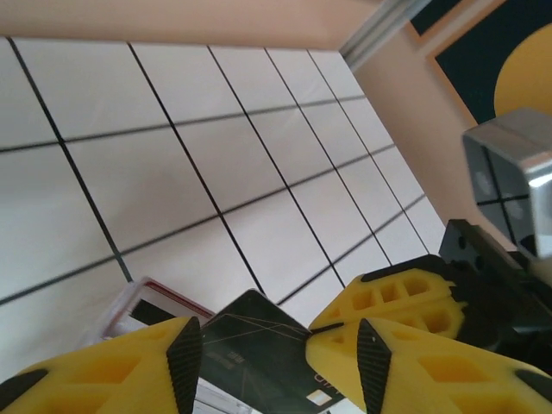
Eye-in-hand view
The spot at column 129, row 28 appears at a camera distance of 0.34 m.
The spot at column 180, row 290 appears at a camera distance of 0.27 m.
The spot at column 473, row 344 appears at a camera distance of 0.12 m.
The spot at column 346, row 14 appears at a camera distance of 0.54 m.
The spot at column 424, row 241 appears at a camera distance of 0.52 m.
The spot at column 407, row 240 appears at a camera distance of 0.49 m.
